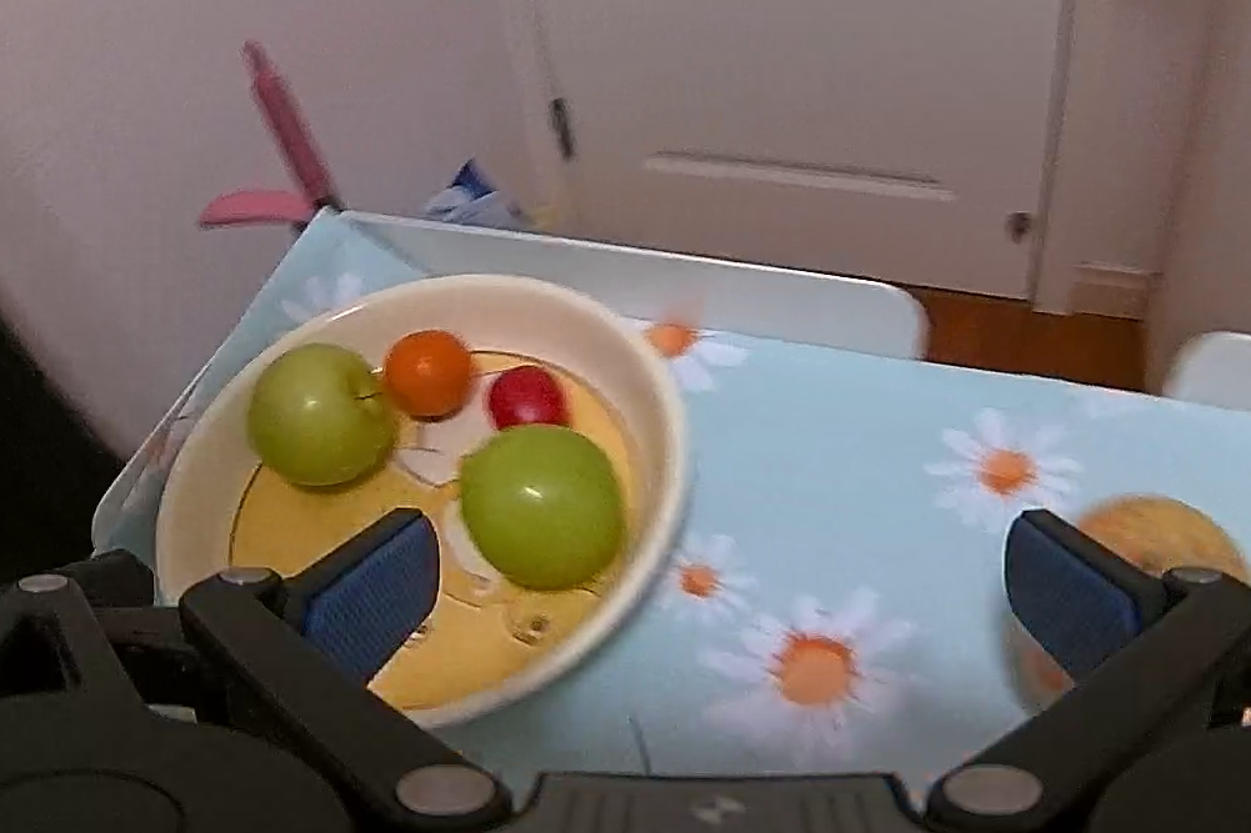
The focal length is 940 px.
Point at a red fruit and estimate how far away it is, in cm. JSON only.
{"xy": [525, 391], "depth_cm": 33.6}
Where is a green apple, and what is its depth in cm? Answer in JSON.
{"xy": [316, 418], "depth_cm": 31.1}
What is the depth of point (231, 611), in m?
0.079
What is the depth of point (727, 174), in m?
1.447
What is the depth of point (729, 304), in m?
0.375
